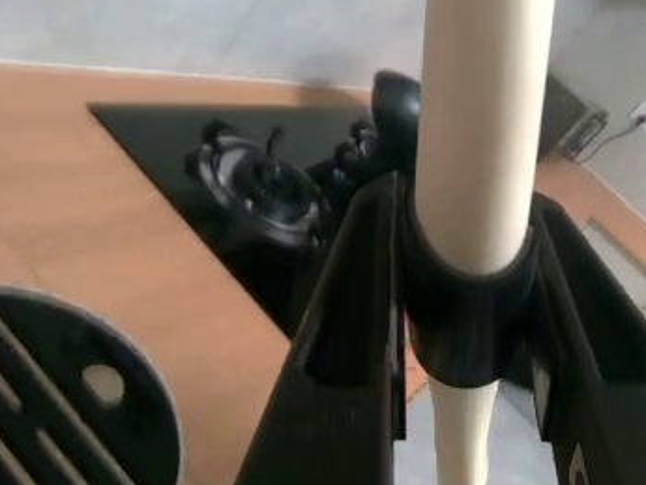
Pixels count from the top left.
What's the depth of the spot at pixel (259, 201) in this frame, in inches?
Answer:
31 in
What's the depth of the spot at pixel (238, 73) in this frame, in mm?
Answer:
992 mm
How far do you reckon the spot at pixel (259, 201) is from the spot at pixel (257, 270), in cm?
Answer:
11 cm
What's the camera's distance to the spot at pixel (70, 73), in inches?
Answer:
30 in
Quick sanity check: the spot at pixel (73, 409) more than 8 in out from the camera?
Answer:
yes
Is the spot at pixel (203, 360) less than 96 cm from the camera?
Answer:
yes
